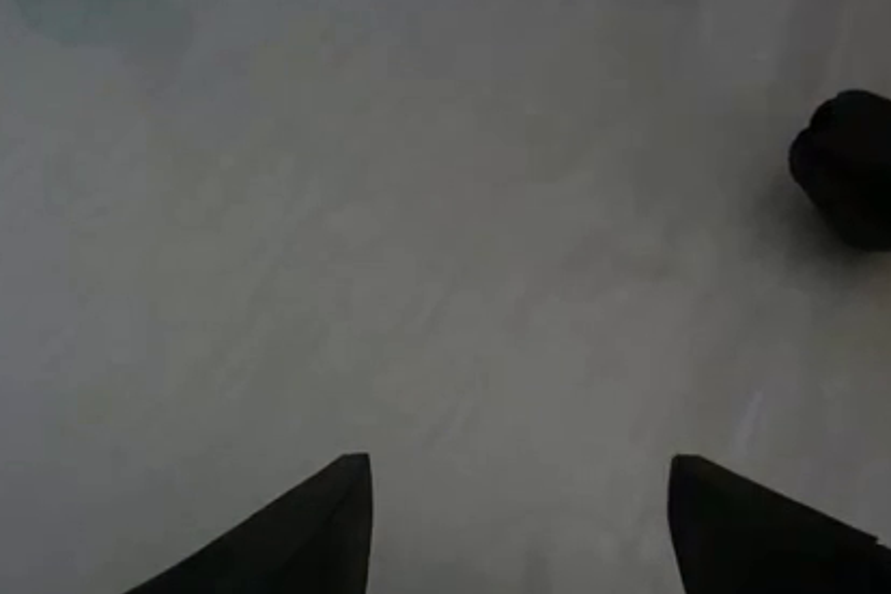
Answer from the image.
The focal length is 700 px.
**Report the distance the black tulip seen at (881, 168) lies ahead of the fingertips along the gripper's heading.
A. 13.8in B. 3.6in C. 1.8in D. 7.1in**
B

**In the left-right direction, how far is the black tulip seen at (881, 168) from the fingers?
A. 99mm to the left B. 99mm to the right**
B

